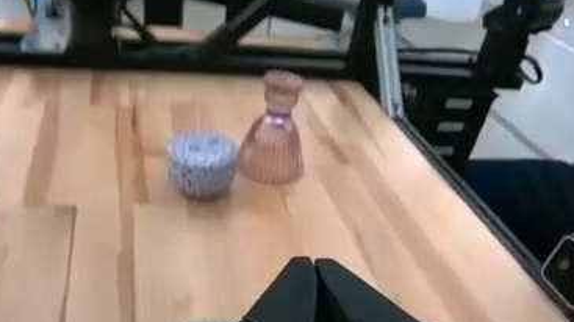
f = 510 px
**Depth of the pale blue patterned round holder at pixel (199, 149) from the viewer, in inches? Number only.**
17.2

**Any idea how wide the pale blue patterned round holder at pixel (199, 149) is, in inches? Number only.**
2.2

